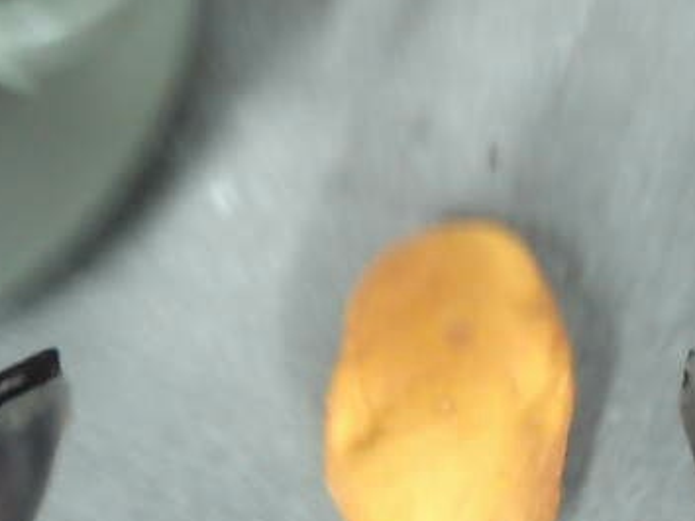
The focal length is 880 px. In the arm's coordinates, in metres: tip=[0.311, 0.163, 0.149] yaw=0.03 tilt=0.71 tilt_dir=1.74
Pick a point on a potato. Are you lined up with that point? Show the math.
Potato: at (452, 411)
Where the gripper would land if lowered straight down: (410, 418)
Error right in the image ≈ 0.010 m
Error up in the image ≈ 0.002 m
Image right, in the arm's axes = (cos(yaw), sin(yaw)) = (cos(0.03), sin(0.03)) = (1.000, 0.030)
Image up, in the arm's axes = (-sin(yaw), cos(yaw)) = (-0.030, 1.000)
Move = error right × image right + error up × image up = 0.010 × (1.000, 0.030) + 0.002 × (-0.030, 1.000) = (0.010, 0.002) m
New position = tip + move = (0.311, 0.163) + (0.010, 0.002) = (0.321, 0.165) m
Distance to move = √(0.010² + 0.002²) = 0.010 m
Lined up (within 0.02 m)? 0.010 < 0.02, so yes
